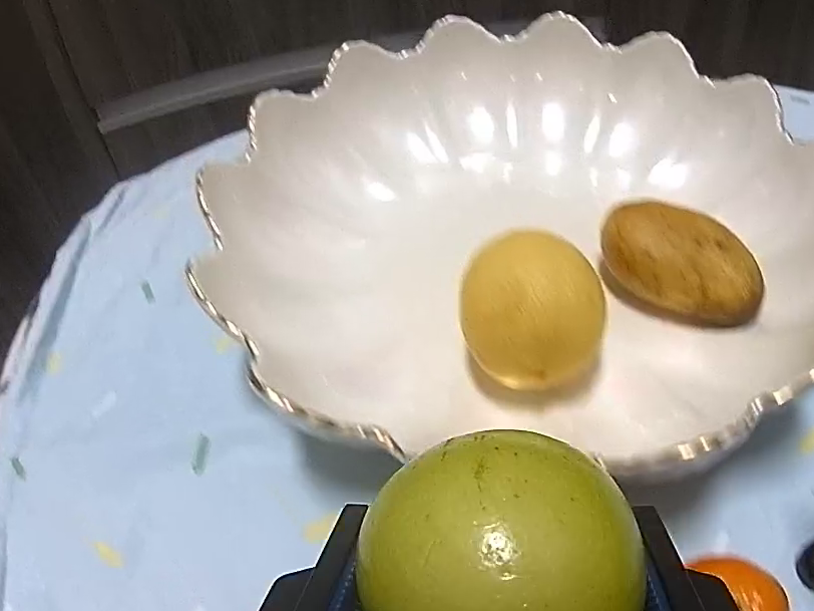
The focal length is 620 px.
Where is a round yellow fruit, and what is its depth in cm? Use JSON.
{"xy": [533, 306], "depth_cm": 20.7}
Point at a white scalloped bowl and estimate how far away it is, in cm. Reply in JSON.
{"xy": [707, 153], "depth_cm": 30.0}
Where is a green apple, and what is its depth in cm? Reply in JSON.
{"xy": [501, 569], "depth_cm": 8.0}
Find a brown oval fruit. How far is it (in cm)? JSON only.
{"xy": [682, 261], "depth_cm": 24.1}
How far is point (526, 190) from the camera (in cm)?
32.2
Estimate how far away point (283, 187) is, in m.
0.27
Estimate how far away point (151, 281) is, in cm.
28.8
